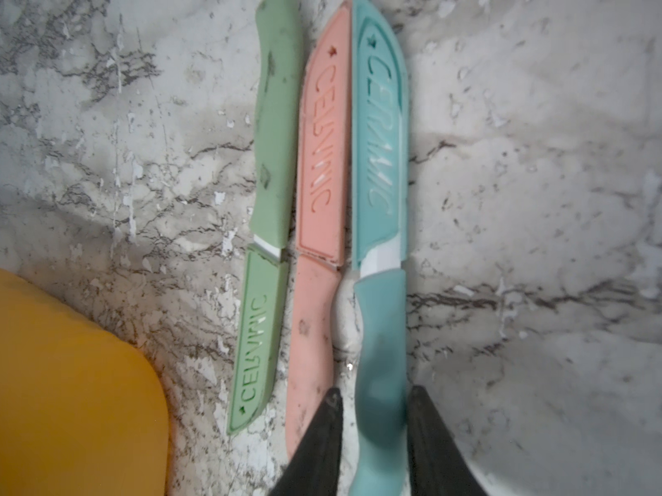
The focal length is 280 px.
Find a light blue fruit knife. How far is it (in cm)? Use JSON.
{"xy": [380, 100], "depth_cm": 9.4}
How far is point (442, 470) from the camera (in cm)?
6.2
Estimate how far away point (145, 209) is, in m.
0.153
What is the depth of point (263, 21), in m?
0.103
